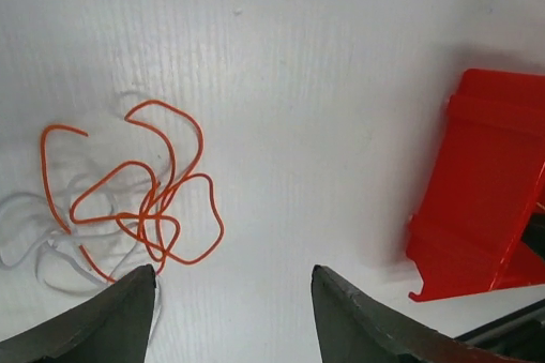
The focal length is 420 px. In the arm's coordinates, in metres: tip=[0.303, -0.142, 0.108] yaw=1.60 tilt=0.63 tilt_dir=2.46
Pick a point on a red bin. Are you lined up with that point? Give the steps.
Red bin: pixel (506, 160)
Where the gripper would land, going straight down: (157, 191)
Gap right in the picture ≈ 0.207 m
Gap up in the picture ≈ 0.007 m
Picture right, in the arm's axes = (cos(yaw), sin(yaw)) = (cos(1.60), sin(1.60)) = (-0.029, 1.000)
Picture up, in the arm's axes = (-sin(yaw), cos(yaw)) = (-1.000, -0.029)
Move = gap right × picture right + gap up × picture up = 0.207 × (-0.029, 1.000) + 0.007 × (-1.000, -0.029) = (-0.013, 0.207) m
Goal = tip + move = (0.303, -0.142) + (-0.013, 0.207) = (0.290, 0.065) m
Distance to move = √((-0.013)² + 0.207²) = 0.207 m
Lined up (within 0.02 m)? 0.207 ≥ 0.02, so no
